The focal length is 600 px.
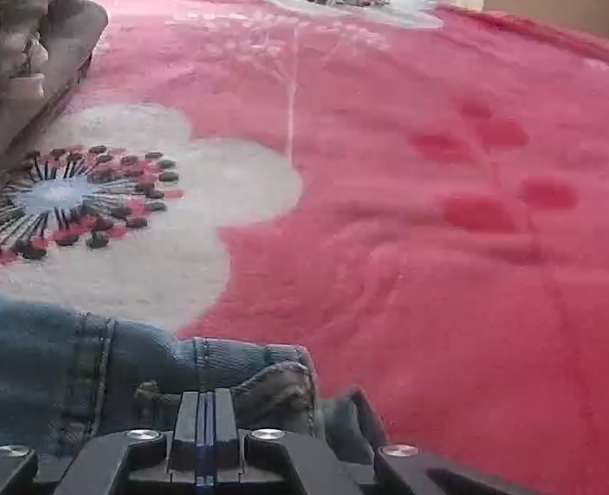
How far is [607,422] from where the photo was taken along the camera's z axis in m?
0.211

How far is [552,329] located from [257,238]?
0.474ft

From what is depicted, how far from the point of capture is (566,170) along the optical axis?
392mm

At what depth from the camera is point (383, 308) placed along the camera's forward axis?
0.838 ft

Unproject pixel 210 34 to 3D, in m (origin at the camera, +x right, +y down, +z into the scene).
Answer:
(-0.083, -0.198, 0.533)

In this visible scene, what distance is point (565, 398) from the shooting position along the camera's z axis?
220mm

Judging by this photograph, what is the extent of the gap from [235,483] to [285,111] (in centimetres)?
35.4

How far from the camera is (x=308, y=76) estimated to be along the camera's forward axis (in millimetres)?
473

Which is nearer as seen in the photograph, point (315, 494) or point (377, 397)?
point (315, 494)

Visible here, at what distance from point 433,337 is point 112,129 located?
25.3cm

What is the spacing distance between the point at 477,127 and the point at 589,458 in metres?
0.289

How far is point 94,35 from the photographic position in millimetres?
419

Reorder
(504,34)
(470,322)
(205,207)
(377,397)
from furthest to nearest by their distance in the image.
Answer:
(504,34), (205,207), (470,322), (377,397)

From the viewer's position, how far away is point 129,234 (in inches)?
10.97

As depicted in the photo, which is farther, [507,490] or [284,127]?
[284,127]

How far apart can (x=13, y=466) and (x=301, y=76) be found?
43.2 cm

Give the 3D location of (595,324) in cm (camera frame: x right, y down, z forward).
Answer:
(13.8, 3.5, 26.0)

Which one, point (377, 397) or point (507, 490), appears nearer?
point (507, 490)

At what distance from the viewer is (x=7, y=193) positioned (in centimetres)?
30.8

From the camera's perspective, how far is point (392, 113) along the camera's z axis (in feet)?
1.429

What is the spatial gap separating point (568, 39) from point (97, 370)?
703 millimetres

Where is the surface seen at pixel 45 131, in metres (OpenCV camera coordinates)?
(-0.170, -0.079, 0.371)

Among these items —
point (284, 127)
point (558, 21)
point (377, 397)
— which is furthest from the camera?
point (558, 21)
